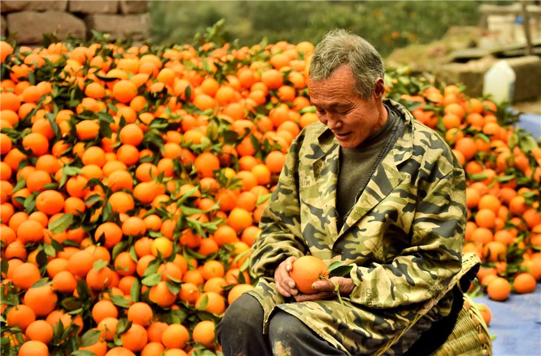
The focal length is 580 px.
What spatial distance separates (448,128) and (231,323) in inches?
84.1

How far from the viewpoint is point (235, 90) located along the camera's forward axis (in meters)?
3.36

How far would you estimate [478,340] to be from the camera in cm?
213

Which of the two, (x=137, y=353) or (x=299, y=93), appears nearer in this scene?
(x=137, y=353)

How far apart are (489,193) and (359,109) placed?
176cm

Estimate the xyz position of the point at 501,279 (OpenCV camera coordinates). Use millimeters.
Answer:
(1165, 510, 2904)

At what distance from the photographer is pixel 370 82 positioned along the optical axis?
5.77 ft

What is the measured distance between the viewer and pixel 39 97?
3.12m

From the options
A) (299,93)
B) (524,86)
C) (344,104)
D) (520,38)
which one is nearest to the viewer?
(344,104)

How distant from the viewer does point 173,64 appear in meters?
3.50

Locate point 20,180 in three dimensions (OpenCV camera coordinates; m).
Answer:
(-1.21, 0.01, 2.80)

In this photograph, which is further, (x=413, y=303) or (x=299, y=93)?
(x=299, y=93)

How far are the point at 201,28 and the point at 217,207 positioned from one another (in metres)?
6.00

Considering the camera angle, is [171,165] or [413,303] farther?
[171,165]

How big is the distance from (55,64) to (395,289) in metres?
2.43

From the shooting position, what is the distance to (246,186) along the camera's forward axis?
2.91m

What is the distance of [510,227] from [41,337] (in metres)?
2.42

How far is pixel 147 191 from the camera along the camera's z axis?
2748 millimetres

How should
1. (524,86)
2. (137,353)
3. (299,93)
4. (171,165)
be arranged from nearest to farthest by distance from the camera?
(137,353) → (171,165) → (299,93) → (524,86)

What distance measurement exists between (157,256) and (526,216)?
2025 mm

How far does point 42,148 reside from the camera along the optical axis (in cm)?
287

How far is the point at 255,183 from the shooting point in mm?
2947

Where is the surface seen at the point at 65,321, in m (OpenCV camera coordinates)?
(-0.85, 0.59, 2.39)
